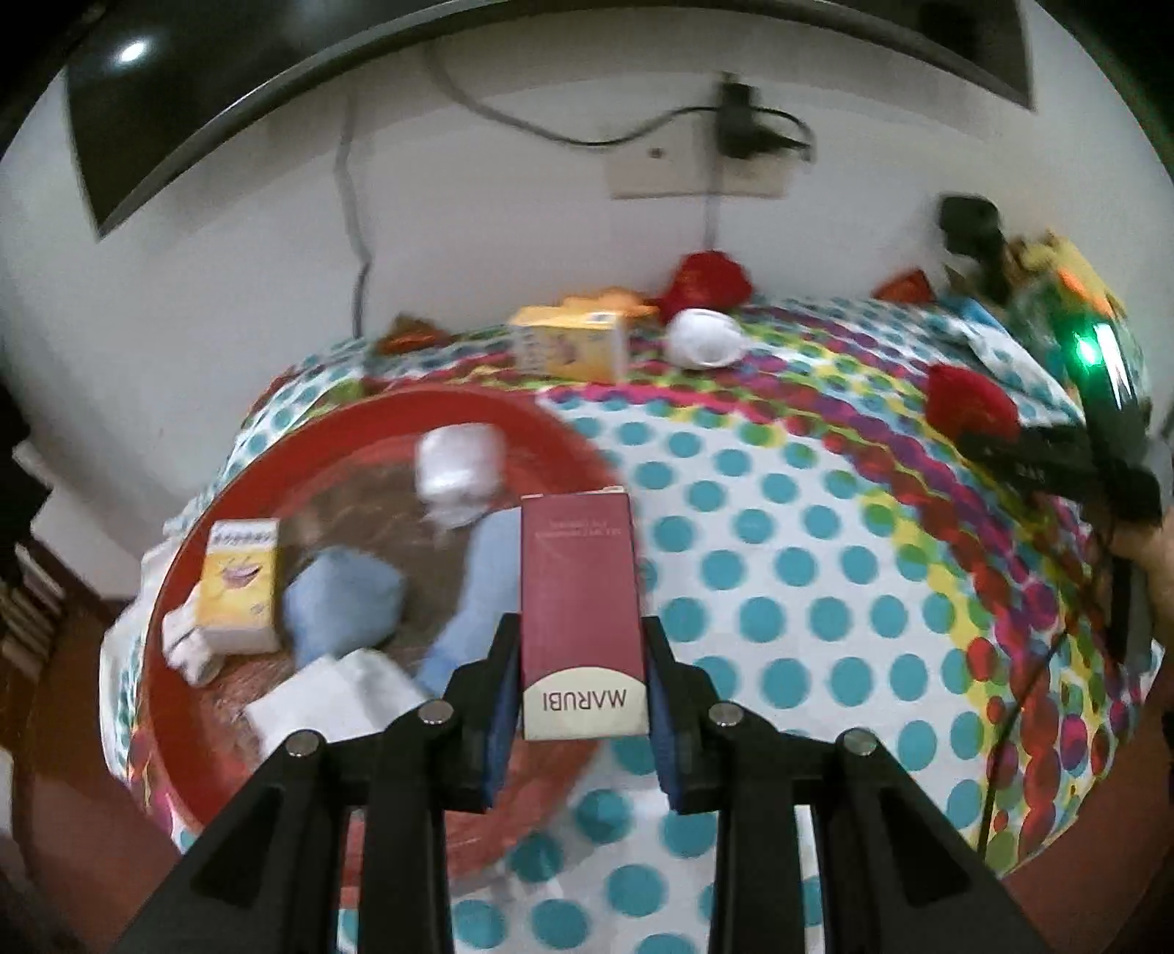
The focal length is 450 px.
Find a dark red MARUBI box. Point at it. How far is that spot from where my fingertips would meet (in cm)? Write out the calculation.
Where the fingertips would meet: pixel (579, 623), depth ~ 13.1 cm
Dark red MARUBI box: pixel (580, 610), depth ~ 10.0 cm
Forward = object depth - fingertip depth = 10.0 - 13.1 = -3.1 cm
Right of the fingertips ~ 0.0 cm
Down from the fingertips ~ -1.1 cm
Straight-line distance = sqrt(forward**2 + right**2 + down**2) = sqrt((-3.1)**2 + 0.0**2 + (-1.1)**2) = 3.3 cm
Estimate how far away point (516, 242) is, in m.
0.37
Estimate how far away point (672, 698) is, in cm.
7.8
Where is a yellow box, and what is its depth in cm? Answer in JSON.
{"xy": [573, 346], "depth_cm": 31.5}
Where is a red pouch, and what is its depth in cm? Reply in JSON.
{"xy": [709, 279], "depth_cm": 35.0}
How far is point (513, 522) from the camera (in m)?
0.20
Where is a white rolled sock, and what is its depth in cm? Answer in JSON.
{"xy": [705, 338], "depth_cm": 30.3}
